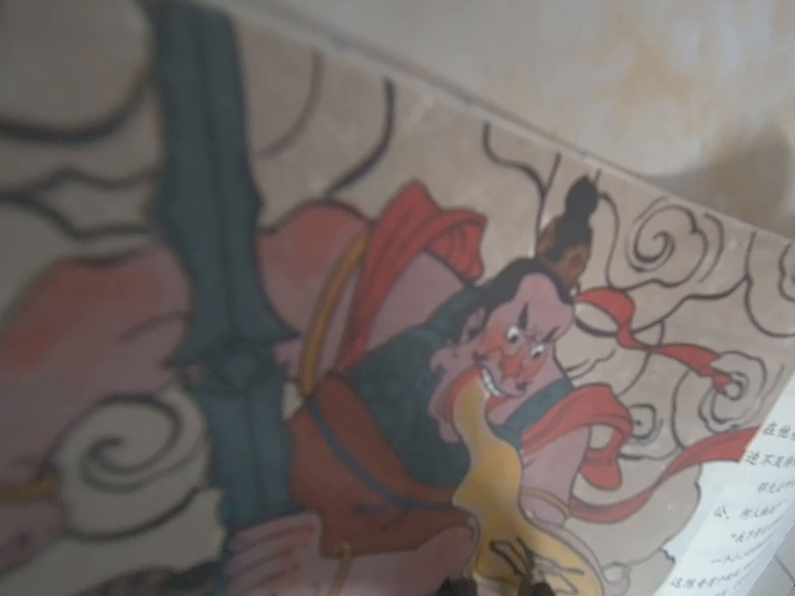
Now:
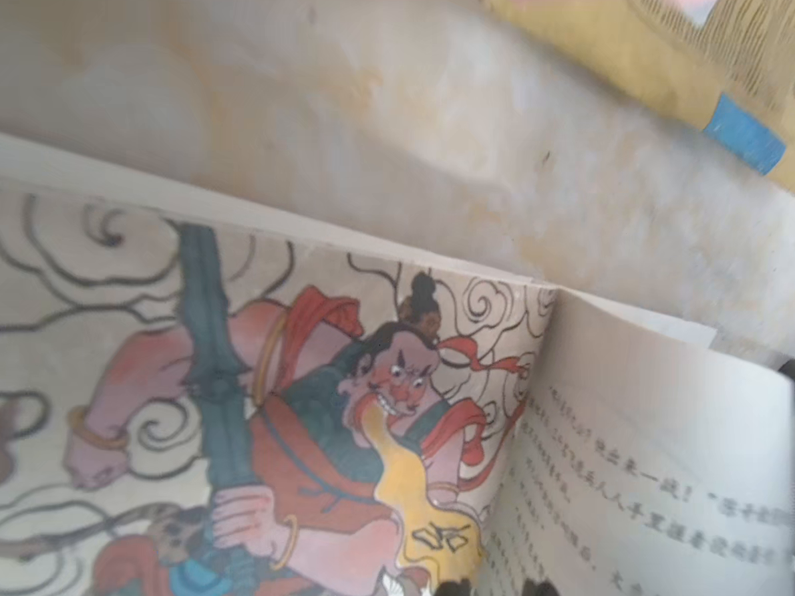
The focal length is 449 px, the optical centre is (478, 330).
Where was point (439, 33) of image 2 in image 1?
out of view
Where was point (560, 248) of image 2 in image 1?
[777, 160]
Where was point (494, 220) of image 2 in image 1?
[675, 96]
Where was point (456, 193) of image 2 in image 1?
[605, 15]
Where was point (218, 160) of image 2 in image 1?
out of view
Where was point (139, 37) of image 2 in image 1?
out of view
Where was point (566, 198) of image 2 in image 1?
out of view
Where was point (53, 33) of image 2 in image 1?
out of view
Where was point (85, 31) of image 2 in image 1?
out of view
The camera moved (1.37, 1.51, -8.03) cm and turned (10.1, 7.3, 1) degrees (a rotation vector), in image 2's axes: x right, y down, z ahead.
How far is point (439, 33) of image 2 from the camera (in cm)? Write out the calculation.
In image 1: out of view, so can't triangulate
Estimated depth ≈ 11.8 cm
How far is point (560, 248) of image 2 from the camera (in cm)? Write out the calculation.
In image 1: (777, 160)
Lens distortion: small, but non-square pixels can throw off triangulation
Estimated depth ≈ 18.1 cm
